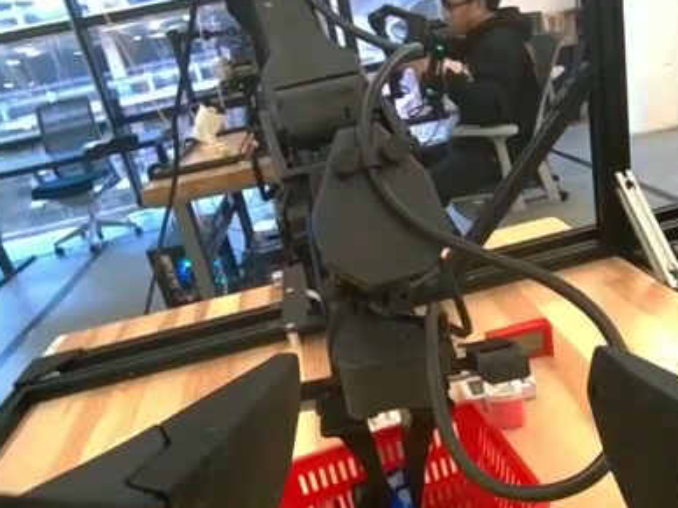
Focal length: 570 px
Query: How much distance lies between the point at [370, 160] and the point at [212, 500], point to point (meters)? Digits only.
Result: 0.218
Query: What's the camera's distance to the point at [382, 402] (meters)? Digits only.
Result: 0.285
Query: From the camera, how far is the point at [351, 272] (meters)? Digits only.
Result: 0.264
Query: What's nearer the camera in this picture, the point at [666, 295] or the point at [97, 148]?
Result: point at [666, 295]
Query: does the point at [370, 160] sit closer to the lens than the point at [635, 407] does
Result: No.
